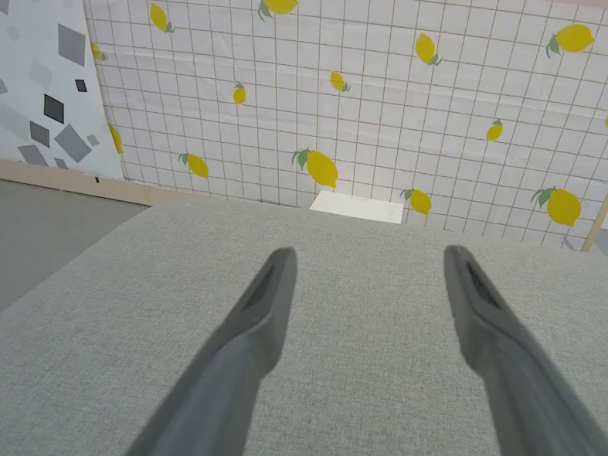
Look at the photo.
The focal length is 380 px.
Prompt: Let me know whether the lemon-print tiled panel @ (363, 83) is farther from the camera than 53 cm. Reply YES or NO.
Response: YES

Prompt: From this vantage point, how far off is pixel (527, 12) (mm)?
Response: 671 mm

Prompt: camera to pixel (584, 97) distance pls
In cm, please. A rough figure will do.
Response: 71 cm

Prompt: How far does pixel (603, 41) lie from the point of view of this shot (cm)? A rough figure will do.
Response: 65 cm

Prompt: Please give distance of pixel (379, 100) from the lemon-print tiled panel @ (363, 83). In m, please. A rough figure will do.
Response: 0.05 m

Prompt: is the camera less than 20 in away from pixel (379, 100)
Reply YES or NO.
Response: NO

